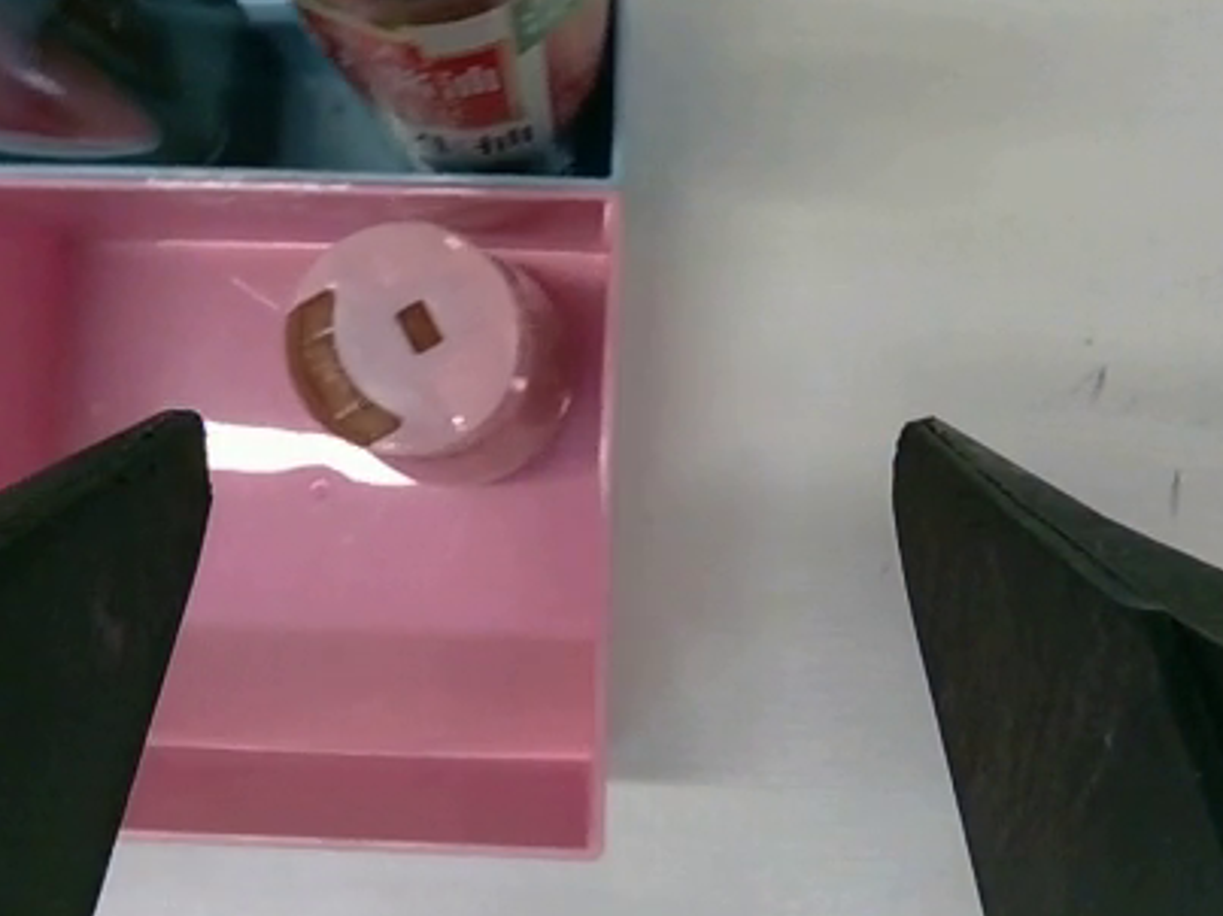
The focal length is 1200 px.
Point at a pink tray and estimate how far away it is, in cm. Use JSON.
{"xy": [386, 680], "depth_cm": 33.1}
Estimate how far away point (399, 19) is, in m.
0.194
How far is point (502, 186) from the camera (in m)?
0.277
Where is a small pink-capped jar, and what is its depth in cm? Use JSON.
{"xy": [426, 347], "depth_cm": 23.4}
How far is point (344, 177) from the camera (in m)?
0.278
